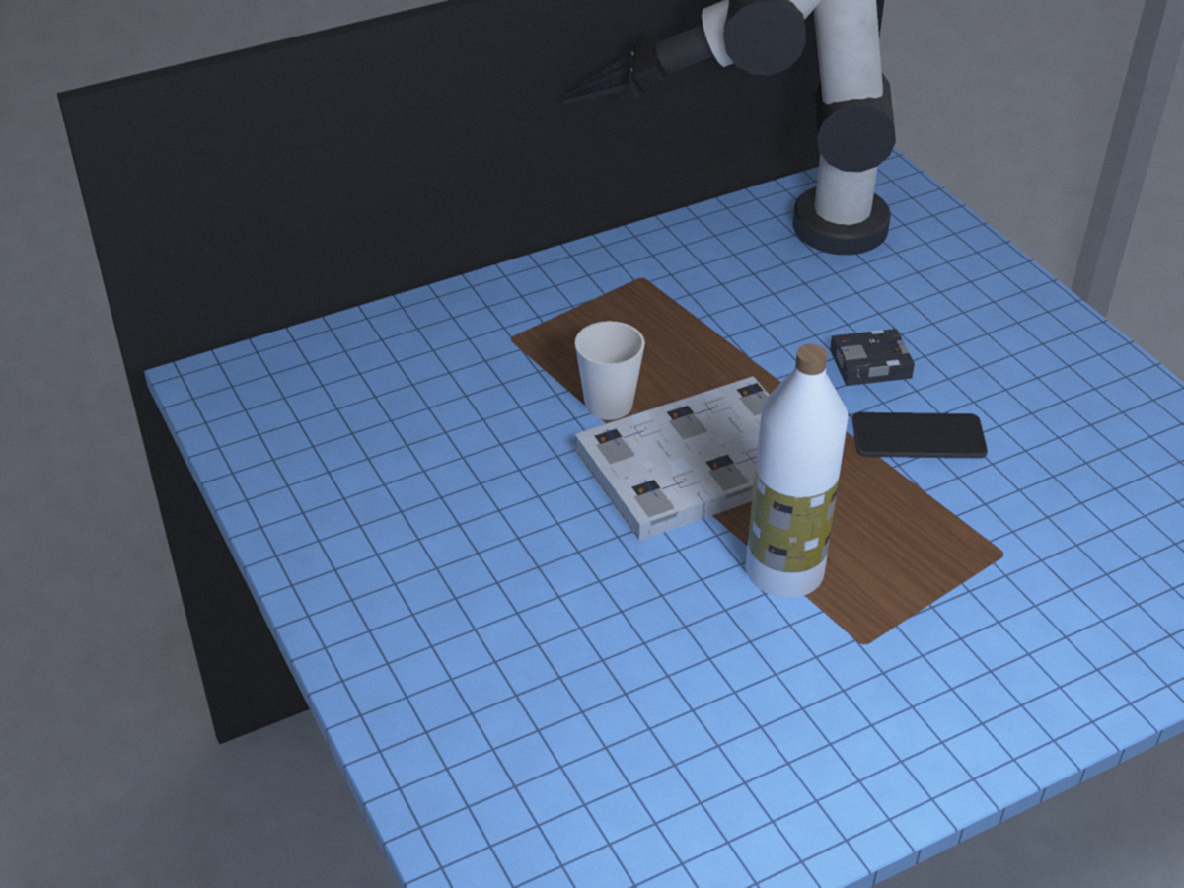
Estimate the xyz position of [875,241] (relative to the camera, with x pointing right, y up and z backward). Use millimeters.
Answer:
(395, 282, -2243)

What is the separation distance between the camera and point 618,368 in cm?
191.9

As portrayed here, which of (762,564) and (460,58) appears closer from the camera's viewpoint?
(762,564)

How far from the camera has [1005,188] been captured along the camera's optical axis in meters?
3.925

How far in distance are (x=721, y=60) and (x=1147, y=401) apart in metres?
0.691

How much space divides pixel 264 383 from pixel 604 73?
0.619 m

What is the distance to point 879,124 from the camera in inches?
83.15

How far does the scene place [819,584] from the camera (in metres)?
1.786

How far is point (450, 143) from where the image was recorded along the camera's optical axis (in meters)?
2.162

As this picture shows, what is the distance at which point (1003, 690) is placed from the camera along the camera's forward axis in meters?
1.680

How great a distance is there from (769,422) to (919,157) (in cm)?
257.3

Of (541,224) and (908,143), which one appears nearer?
(541,224)

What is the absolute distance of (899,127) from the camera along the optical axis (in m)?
4.129

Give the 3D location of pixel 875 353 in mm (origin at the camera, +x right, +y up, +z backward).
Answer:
(360, 115, -2046)

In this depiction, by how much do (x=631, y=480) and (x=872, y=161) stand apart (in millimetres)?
601

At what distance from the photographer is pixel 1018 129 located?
4.125 metres

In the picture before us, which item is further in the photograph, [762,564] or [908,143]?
[908,143]
